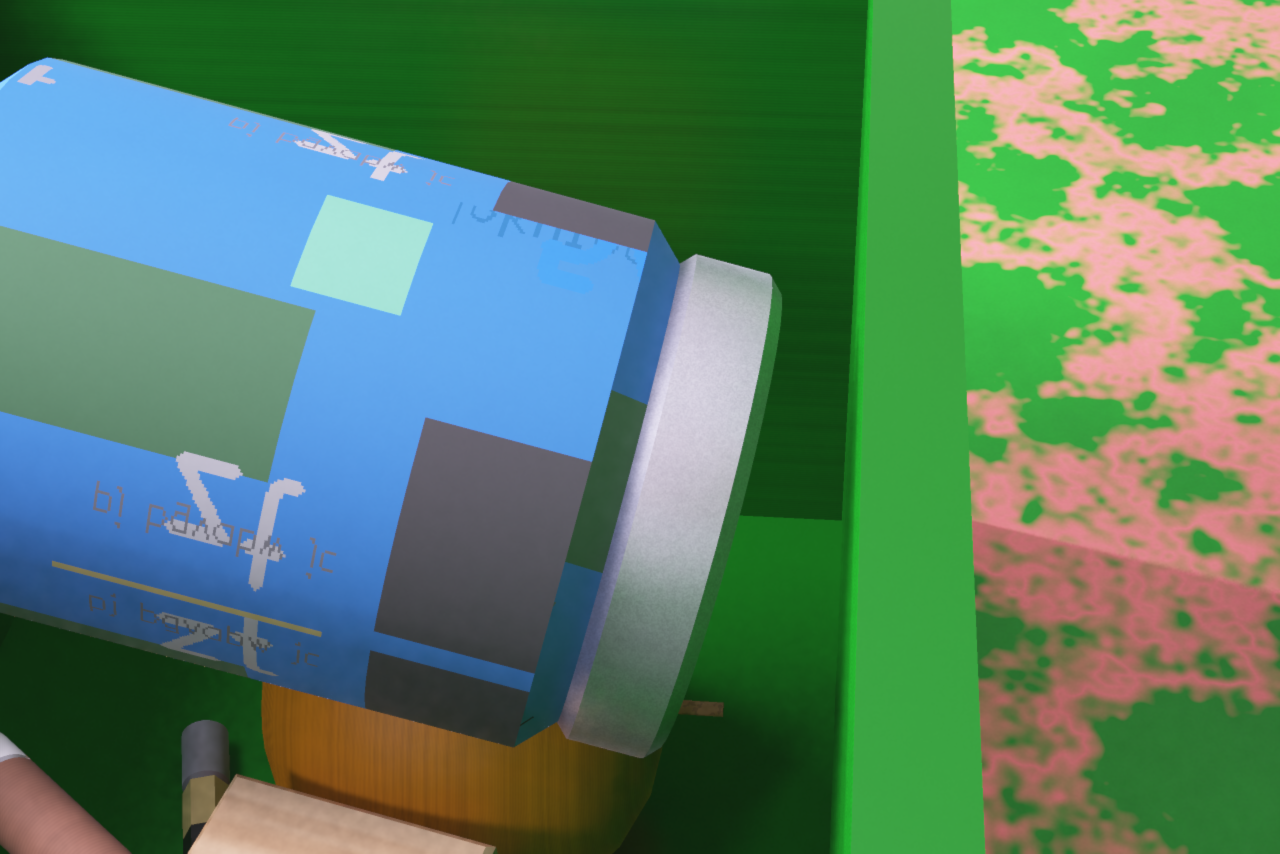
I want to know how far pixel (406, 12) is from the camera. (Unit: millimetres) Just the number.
349
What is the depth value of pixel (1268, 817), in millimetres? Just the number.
359
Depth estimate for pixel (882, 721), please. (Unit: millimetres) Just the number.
160
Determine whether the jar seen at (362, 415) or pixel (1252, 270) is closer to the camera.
jar seen at (362, 415)
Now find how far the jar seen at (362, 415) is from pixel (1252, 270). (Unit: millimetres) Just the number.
331
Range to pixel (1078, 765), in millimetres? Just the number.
370
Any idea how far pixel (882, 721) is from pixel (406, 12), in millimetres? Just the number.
225
